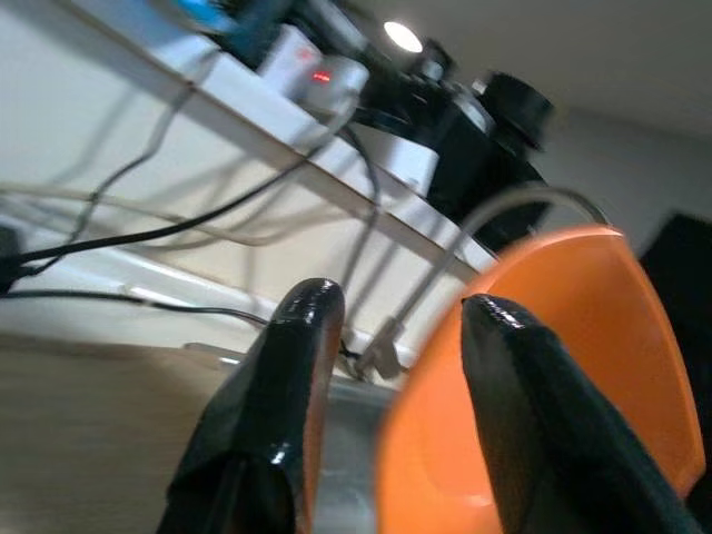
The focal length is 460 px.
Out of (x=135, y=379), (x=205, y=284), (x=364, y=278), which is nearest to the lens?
(x=135, y=379)

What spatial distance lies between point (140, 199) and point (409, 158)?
26.6 centimetres

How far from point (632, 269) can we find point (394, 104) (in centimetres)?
36.1

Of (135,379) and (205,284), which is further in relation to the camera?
(205,284)

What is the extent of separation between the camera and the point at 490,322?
87mm

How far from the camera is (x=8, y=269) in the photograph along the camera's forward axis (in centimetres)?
31.0

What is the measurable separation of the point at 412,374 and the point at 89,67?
33.5 cm

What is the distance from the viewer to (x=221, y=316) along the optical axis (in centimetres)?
47.7

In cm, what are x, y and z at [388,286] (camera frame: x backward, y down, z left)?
(-61.8, 2.4, -3.9)

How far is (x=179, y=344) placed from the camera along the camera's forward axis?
15.67 inches

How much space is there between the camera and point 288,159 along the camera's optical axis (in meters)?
0.45

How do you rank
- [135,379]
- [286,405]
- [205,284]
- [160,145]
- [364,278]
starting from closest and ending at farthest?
[286,405], [135,379], [160,145], [205,284], [364,278]

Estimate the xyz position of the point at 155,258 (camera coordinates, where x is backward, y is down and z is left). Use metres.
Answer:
(-0.429, -0.010, 0.196)

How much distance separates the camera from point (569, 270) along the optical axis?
0.744 ft

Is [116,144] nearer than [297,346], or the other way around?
[297,346]

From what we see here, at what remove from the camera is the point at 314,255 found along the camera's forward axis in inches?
20.70

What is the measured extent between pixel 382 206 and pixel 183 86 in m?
0.24

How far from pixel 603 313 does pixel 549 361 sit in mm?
200

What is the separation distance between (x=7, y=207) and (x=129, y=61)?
0.14 m

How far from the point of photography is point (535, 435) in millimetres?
63

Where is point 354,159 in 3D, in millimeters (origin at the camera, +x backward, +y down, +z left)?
(-459, -111, 6)

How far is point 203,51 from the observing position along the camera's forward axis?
1.115ft

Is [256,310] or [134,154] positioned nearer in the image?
[134,154]
